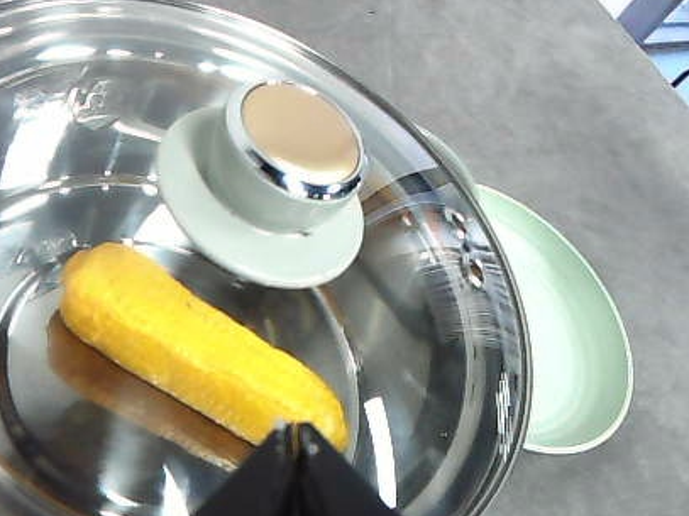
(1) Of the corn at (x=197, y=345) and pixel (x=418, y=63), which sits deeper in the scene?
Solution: It's pixel (x=418, y=63).
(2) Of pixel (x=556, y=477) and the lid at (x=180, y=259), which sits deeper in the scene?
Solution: It's pixel (x=556, y=477).
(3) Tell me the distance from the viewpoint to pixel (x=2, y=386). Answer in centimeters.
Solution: Depth: 28.5 centimeters.
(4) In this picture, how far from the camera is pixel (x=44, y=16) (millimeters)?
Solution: 287 millimeters or so.
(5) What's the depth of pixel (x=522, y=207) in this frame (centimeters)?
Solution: 57.0 centimeters or so.
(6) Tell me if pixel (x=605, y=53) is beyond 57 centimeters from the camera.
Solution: Yes
